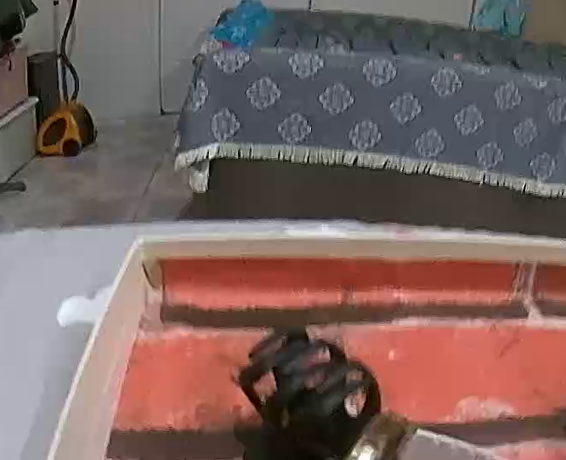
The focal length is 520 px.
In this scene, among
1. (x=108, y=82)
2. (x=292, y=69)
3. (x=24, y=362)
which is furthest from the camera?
(x=108, y=82)

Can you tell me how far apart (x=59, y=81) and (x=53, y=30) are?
0.477m

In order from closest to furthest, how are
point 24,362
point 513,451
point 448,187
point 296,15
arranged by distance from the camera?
point 513,451 < point 24,362 < point 448,187 < point 296,15

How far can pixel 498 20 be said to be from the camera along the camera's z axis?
3001 millimetres

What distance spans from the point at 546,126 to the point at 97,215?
1.686 meters

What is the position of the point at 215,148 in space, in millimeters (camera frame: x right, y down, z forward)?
(-169, -206, 1290)

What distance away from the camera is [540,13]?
299.2cm

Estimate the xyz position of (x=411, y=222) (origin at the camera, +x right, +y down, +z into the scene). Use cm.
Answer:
(35.6, -2.6, 143.5)

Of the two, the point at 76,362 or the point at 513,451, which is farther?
the point at 76,362

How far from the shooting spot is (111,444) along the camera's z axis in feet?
0.595

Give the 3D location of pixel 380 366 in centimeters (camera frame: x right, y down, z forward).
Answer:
(4.2, 5.9, 21.9)

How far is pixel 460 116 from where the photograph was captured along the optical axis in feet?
4.266

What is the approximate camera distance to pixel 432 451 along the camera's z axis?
0.154 m

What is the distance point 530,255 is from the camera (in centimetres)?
26.4

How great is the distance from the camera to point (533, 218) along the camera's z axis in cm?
143.8

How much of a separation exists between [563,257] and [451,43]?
2.742 meters

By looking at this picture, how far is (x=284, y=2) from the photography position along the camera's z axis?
2995 mm

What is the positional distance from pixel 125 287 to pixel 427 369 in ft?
0.464

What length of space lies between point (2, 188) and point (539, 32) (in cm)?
330.8

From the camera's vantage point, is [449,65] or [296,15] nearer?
[449,65]

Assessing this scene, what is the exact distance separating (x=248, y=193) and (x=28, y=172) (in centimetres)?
176.0

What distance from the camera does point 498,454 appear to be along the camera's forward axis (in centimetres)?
17.3

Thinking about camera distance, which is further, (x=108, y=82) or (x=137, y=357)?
(x=108, y=82)
